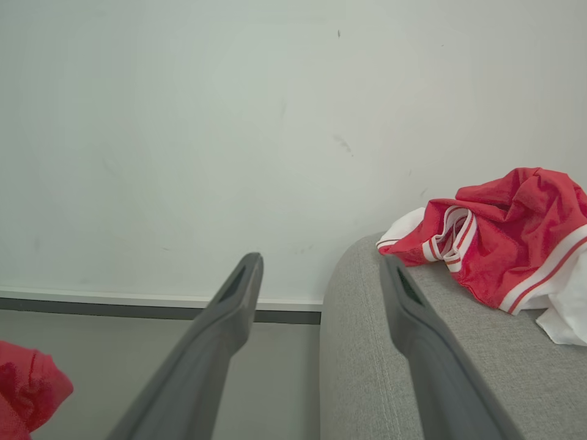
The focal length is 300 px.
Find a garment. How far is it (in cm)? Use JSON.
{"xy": [523, 239], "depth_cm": 27.6}
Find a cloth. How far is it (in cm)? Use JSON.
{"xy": [4, 387], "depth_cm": 22.4}
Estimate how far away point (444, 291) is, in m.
0.306
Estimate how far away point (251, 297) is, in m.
0.090
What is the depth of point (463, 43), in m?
0.443
